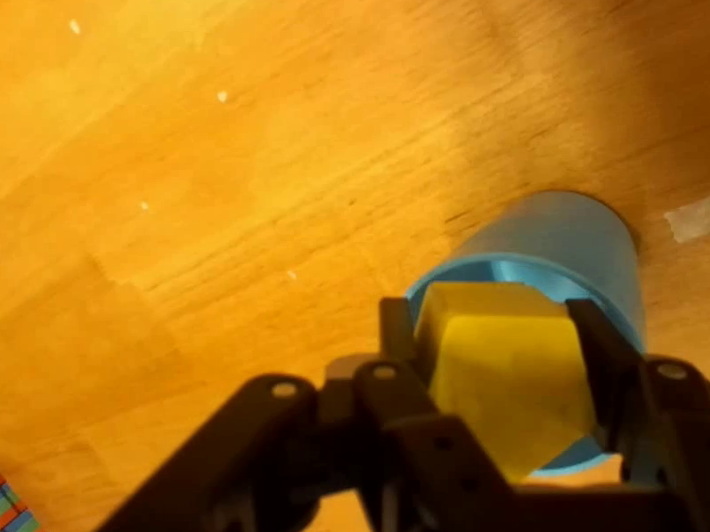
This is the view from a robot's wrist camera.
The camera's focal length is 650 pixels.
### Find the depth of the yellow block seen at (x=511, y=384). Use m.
It's about 0.14 m away.

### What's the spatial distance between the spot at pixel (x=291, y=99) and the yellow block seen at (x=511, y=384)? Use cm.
It comes to 22 cm.

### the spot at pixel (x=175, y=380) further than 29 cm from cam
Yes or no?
yes

